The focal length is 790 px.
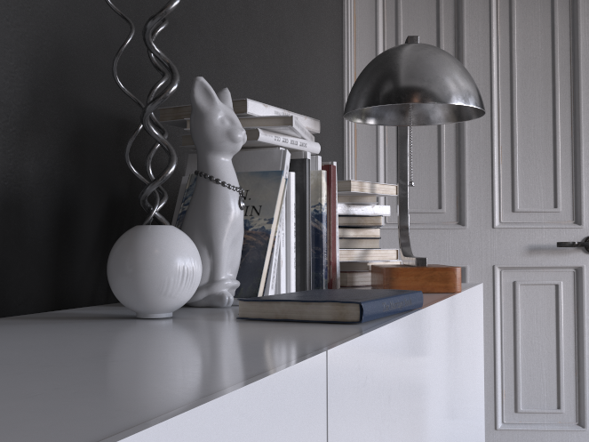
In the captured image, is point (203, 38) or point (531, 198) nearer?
point (203, 38)

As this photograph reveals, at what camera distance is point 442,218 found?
11.2ft

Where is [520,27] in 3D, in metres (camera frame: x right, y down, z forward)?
(0.98, -0.84, 3.41)

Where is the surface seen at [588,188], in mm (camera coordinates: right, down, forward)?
(1253, -140, 3342)

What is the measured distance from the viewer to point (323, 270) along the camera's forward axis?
66.9 inches

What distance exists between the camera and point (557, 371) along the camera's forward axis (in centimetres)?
335

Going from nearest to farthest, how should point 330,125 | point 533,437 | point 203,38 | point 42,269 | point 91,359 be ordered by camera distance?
point 91,359 < point 42,269 < point 203,38 < point 330,125 < point 533,437

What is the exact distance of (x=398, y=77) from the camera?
1698mm

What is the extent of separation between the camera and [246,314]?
111cm

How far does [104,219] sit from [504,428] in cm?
234

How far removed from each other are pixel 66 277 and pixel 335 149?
183 cm

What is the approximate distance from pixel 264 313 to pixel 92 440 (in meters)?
0.68

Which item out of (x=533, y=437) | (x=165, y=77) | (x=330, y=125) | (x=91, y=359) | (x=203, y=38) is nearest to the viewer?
(x=91, y=359)

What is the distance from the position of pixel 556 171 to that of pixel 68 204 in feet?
8.05

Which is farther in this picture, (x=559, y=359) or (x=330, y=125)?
(x=559, y=359)

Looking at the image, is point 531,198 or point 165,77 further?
point 531,198

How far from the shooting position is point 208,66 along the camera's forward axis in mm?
2051

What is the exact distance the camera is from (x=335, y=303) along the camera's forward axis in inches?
41.4

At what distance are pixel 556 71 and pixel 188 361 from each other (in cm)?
303

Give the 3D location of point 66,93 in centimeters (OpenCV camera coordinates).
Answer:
(-42, -24, 147)

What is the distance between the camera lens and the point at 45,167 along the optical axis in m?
1.41

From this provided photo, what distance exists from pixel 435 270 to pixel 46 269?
2.65 feet

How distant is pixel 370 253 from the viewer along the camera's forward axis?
6.63ft
